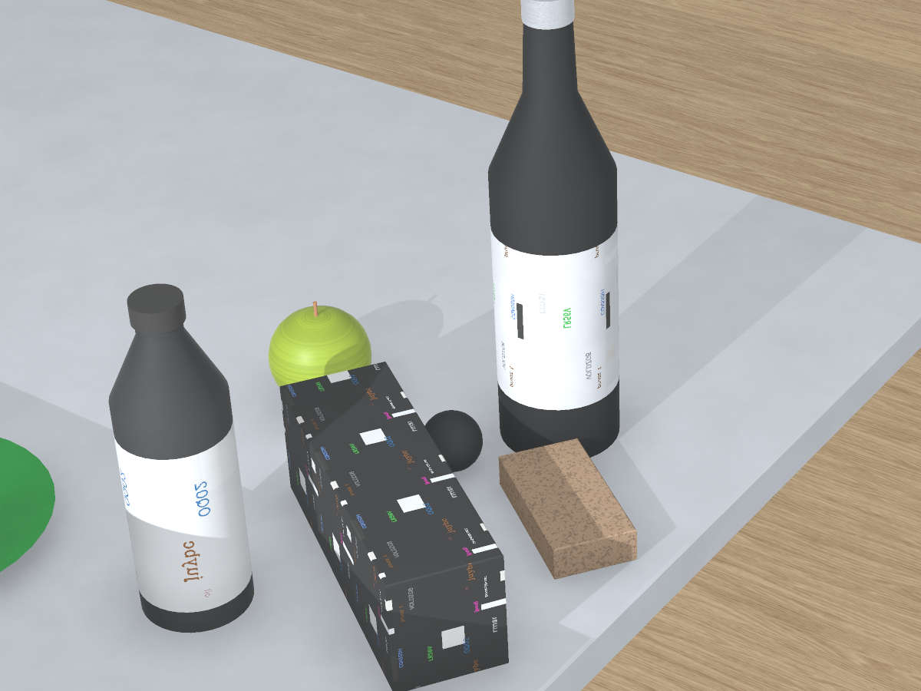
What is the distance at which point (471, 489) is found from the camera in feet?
4.559

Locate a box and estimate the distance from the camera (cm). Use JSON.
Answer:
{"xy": [395, 527], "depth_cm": 123.6}

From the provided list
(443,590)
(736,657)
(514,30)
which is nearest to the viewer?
(443,590)

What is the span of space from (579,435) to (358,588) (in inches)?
8.00

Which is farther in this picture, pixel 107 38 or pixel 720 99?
pixel 720 99

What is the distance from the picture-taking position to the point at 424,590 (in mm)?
1206

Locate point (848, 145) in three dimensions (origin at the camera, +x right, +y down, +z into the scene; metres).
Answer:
(0.542, -0.280, 3.173)

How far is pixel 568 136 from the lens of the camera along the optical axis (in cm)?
130.1

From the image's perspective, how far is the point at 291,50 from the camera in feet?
11.525

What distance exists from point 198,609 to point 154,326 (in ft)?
0.589

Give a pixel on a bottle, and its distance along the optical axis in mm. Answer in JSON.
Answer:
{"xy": [179, 471], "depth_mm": 1227}

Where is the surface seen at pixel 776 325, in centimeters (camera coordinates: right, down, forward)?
(21.2, -1.3, 152.6)

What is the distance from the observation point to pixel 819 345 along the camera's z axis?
150.4 centimetres

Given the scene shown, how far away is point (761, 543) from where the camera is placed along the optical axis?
8.012ft

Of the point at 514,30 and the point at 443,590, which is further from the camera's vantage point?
the point at 514,30

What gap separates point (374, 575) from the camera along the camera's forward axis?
121.3cm

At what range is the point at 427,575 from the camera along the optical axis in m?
1.202

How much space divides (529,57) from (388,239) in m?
0.380

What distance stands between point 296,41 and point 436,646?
240.9 centimetres
